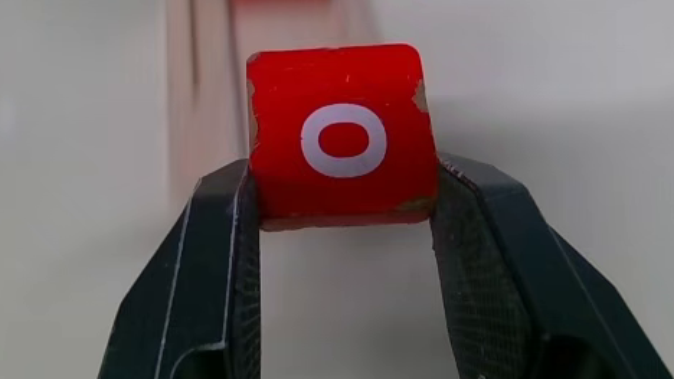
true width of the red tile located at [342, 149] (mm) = 30
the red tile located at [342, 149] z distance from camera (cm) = 9.5
